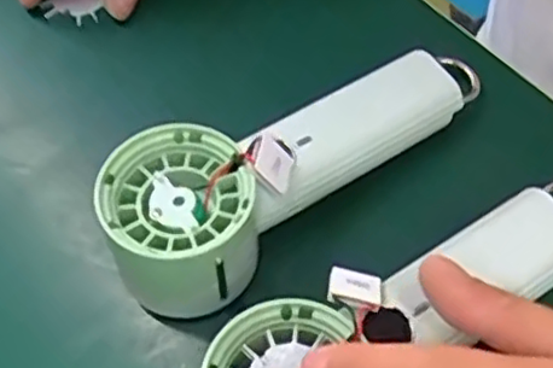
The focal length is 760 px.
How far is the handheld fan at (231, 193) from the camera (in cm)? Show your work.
Opposite edges: (145, 308), (448, 57)
Real size ≈ 18.3 cm
Size in the image = √((448 - 145)² + (308 - 57)²) = 393 px
Depth = focal length × real size / size in the image = 760 × 18.3 / 393 = 35.4 cm
